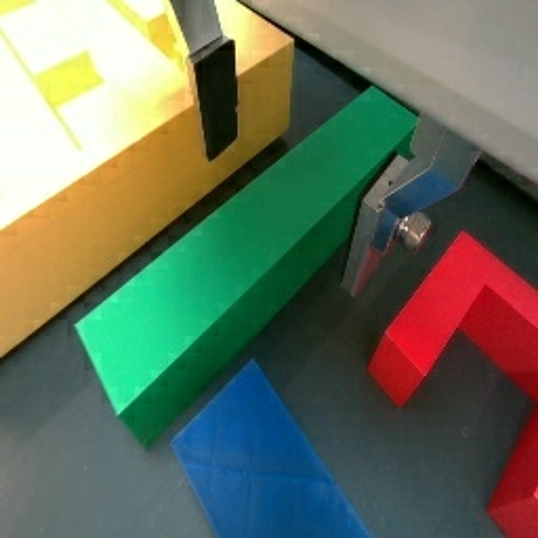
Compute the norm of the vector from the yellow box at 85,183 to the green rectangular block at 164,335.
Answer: ~68 mm
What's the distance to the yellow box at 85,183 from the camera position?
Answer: 149 mm, roughly.
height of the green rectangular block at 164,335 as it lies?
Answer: I'd say 36 mm.
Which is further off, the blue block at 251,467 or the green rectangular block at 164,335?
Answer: The green rectangular block sits farther back.
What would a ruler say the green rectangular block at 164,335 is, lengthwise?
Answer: I'd put the green rectangular block at 164,335 at 196 mm.
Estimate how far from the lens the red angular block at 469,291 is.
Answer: 149 mm or so.
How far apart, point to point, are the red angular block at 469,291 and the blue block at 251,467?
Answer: It comes to 115 mm.
